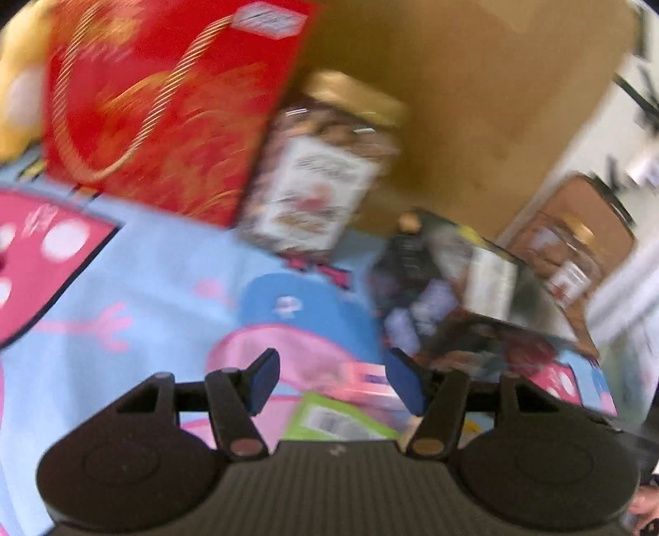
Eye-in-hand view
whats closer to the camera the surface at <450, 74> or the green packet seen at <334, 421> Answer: the green packet seen at <334, 421>
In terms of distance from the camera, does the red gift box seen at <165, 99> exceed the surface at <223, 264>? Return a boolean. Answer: false
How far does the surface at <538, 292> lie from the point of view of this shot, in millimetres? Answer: 309 millimetres
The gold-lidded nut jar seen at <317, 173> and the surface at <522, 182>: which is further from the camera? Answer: the surface at <522, 182>
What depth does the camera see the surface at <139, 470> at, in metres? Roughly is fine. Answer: 0.04 metres
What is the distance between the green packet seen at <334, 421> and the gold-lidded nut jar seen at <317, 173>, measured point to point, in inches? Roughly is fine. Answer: 6 inches
